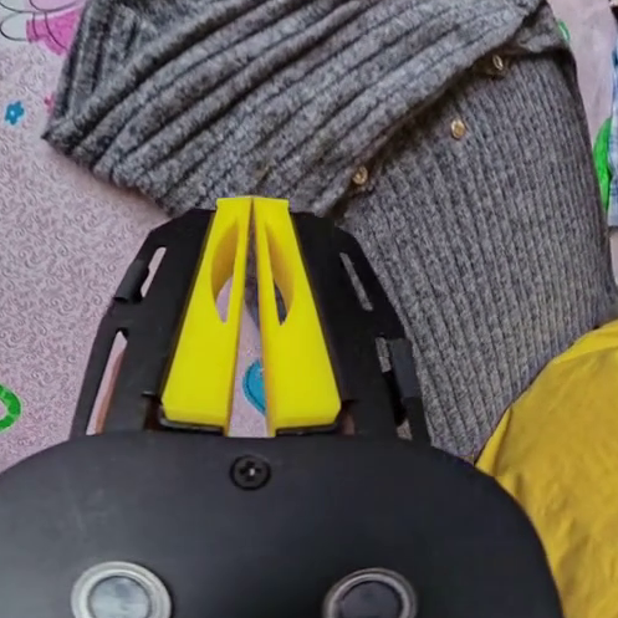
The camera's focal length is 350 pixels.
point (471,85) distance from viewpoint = 224 millimeters.
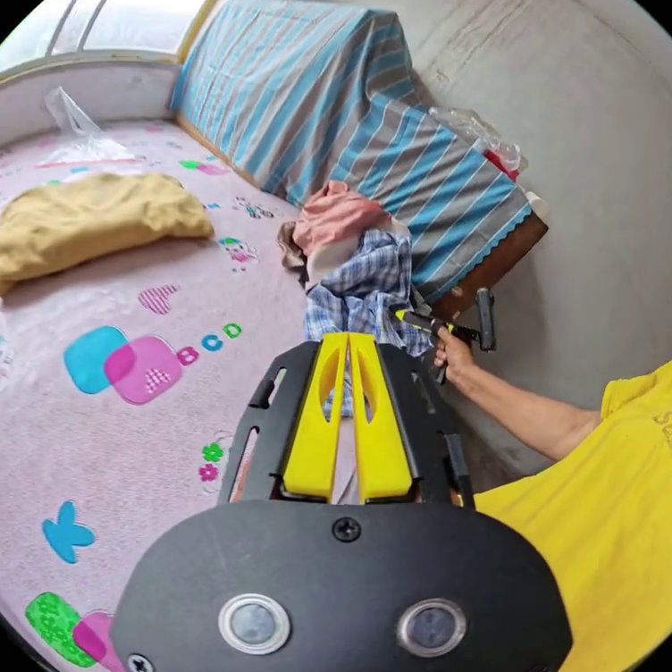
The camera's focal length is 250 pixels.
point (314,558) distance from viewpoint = 40 millimeters.
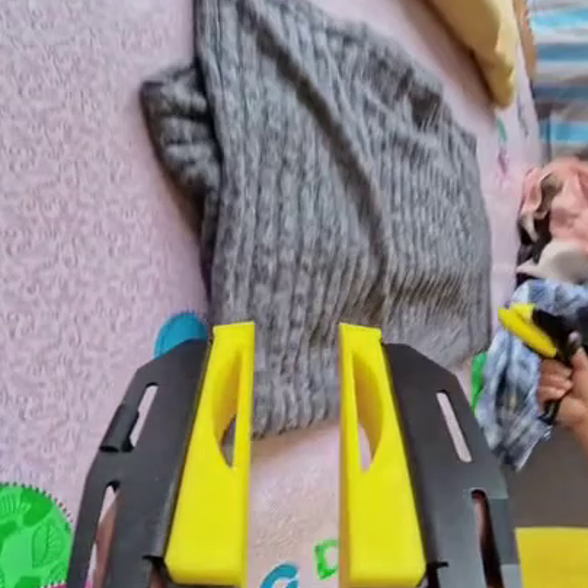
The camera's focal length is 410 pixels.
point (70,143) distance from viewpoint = 158 millimeters.
